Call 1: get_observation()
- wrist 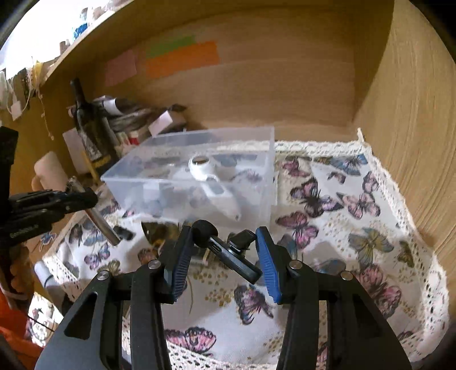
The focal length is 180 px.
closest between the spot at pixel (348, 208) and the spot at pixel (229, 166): The spot at pixel (348, 208).
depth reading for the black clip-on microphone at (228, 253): 10.8 centimeters.
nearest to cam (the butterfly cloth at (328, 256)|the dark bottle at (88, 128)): The butterfly cloth.
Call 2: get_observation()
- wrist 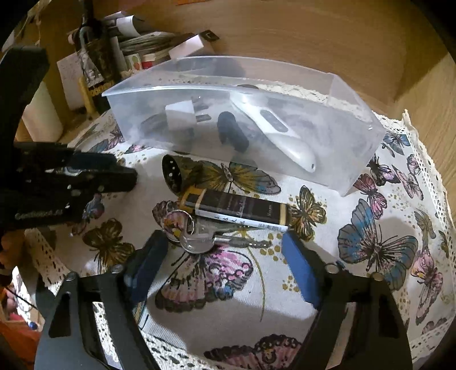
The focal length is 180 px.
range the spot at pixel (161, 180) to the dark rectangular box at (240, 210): 7.9 centimeters.
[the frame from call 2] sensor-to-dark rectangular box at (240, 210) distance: 11.9 centimeters.
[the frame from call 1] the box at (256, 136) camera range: 28.9 centimeters.
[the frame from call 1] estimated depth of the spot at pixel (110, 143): 37.4 centimeters.
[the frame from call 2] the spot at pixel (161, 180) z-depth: 15.2 centimeters.
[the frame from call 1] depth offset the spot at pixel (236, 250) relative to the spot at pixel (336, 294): 5.4 centimeters.
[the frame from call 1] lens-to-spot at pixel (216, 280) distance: 16.5 centimeters.
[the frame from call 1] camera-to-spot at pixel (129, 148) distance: 39.6 centimeters.
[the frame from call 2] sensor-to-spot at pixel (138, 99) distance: 13.1 centimeters.
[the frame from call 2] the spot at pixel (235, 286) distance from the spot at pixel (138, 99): 16.8 centimeters.
